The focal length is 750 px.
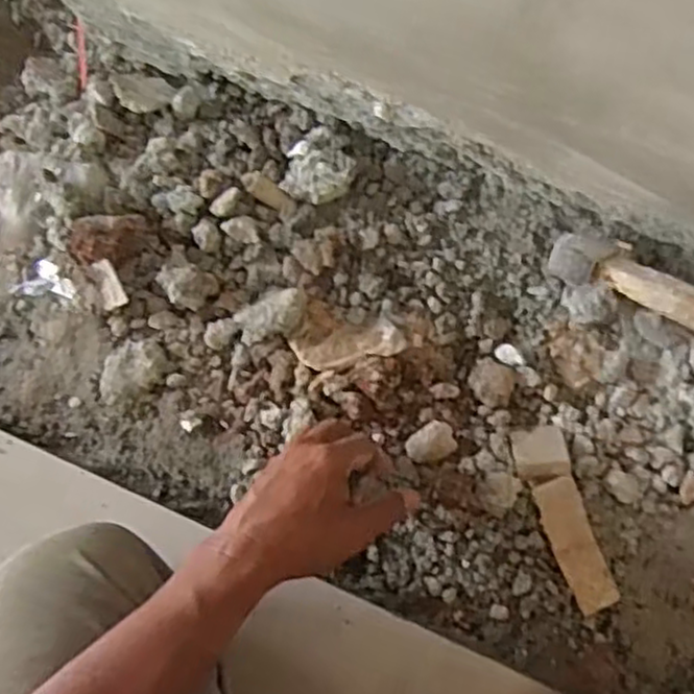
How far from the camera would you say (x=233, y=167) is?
2.047ft

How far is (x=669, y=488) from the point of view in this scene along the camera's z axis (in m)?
0.589

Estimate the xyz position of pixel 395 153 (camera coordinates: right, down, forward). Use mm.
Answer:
(41, -163, 625)

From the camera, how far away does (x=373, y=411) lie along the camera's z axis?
23.44 inches

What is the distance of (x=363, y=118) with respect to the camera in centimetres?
59.1

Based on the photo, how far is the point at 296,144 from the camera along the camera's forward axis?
2.016 feet

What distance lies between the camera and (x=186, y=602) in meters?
0.420

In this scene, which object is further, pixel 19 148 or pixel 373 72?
pixel 19 148

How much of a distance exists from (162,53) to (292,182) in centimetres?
15.8

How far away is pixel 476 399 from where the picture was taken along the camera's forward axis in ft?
1.967

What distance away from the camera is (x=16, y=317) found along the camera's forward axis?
638mm

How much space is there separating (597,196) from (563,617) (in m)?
0.312

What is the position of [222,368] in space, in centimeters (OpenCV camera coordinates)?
(-10.1, 1.7, 61.6)

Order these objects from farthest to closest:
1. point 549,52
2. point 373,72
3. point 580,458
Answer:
point 580,458
point 373,72
point 549,52

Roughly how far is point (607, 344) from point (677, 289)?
0.289 feet

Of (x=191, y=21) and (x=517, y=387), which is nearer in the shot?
(x=191, y=21)

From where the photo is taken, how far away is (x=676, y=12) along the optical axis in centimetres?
34.3

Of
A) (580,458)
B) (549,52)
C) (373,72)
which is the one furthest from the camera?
(580,458)

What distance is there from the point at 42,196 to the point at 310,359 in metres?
0.259

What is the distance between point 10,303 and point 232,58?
276mm

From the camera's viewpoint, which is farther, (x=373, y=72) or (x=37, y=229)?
(x=37, y=229)

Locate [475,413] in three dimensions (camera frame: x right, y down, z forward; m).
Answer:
(0.102, 0.053, 0.602)

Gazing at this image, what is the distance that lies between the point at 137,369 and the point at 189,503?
0.375 ft
